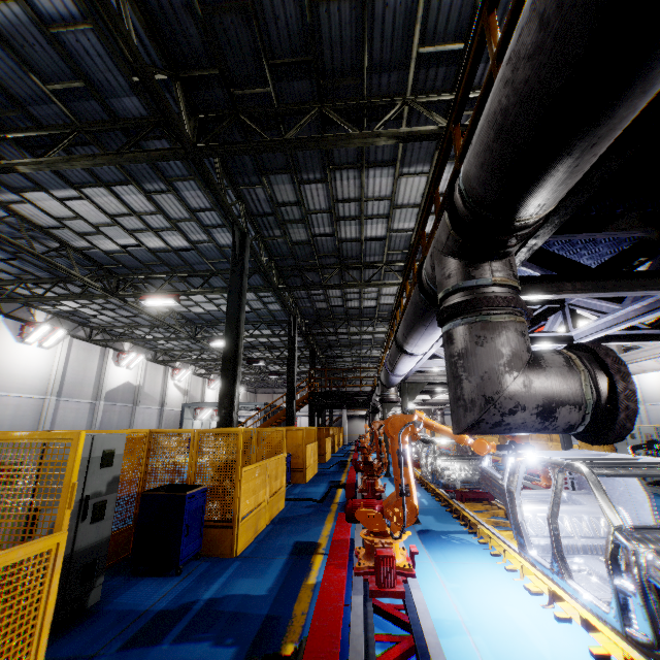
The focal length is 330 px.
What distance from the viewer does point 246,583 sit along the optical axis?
198 inches

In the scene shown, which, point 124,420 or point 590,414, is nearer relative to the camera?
point 590,414

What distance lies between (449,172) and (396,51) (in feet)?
12.5

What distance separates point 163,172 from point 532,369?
1057 centimetres

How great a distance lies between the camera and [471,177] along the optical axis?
1566 millimetres

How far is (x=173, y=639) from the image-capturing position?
369 centimetres

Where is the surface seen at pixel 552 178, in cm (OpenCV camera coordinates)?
(89, -61, 132)

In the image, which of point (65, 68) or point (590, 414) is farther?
point (65, 68)

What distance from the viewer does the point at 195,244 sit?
13.0 meters

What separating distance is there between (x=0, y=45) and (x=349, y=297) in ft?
48.1

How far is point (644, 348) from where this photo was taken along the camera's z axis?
5.91 m

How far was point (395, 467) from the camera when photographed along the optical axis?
15.5 feet

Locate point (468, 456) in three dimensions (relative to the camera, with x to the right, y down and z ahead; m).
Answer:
(4.47, 4.07, 10.62)

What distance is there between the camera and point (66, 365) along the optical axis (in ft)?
69.5

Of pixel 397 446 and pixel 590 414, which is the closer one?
pixel 590 414

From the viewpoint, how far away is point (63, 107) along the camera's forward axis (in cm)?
732

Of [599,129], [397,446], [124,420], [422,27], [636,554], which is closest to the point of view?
[599,129]

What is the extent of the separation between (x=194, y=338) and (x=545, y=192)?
23294 mm

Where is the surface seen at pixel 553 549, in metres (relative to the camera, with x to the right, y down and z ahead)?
(2.64, 2.59, 3.90)

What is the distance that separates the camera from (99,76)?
676 centimetres

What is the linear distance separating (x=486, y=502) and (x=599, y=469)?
7.04 m

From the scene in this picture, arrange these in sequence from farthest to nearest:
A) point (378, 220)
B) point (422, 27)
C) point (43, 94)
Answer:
1. point (378, 220)
2. point (43, 94)
3. point (422, 27)

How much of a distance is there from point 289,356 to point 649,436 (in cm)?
1459
